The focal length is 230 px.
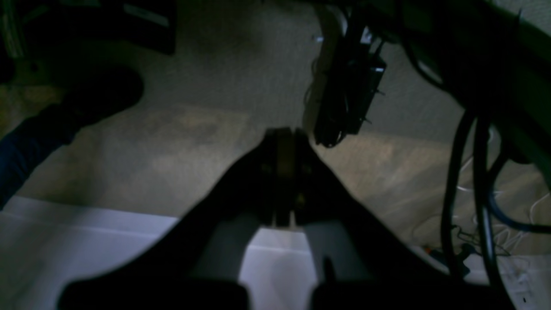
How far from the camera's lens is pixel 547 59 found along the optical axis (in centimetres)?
13.9

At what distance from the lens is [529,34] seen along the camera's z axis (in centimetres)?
15.6
